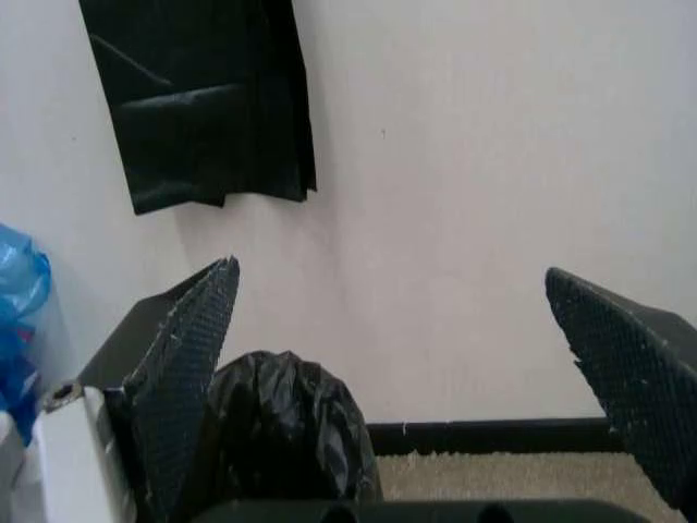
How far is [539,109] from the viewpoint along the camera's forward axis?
467mm

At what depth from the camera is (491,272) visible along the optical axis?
1.789 ft

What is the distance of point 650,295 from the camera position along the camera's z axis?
1.709 ft

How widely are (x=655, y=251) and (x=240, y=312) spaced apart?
65.1 cm

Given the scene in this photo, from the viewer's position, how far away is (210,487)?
402 millimetres

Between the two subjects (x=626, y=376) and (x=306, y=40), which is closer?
(x=626, y=376)

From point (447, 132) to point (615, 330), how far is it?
1.446 ft

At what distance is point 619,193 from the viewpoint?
48.4cm

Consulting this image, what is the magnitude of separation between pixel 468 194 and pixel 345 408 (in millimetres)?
301

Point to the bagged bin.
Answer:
(281, 433)

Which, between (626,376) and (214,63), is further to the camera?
(214,63)

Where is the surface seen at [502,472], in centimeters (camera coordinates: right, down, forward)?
(27.8, 27.3, 60.6)

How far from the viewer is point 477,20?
446mm

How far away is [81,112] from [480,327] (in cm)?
69.0

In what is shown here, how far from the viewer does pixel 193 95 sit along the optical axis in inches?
19.06

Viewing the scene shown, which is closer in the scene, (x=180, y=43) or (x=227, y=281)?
(x=227, y=281)

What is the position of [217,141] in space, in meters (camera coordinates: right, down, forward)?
(-0.182, -0.132, 0.511)

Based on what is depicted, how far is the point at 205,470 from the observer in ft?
1.29
